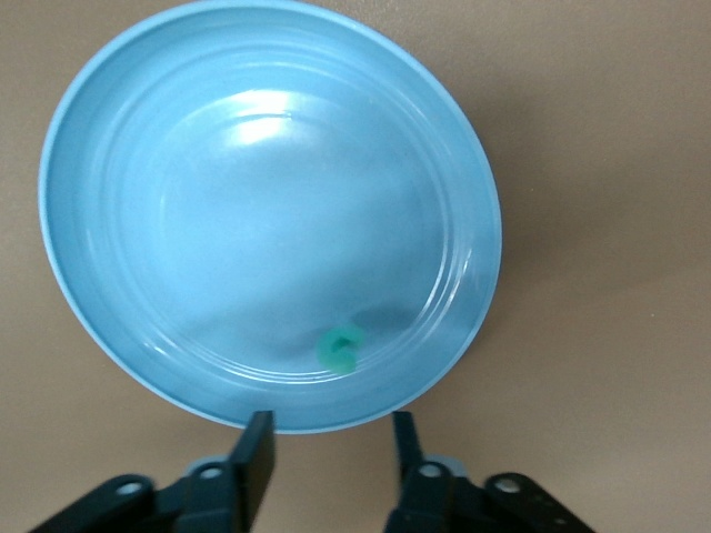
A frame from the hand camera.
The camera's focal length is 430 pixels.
1. What do the fingertips have to move, sideways, up/down and forward/back, to reach the blue plate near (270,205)?
left 3.0 centimetres; up 8.9 centimetres; forward 4.2 centimetres
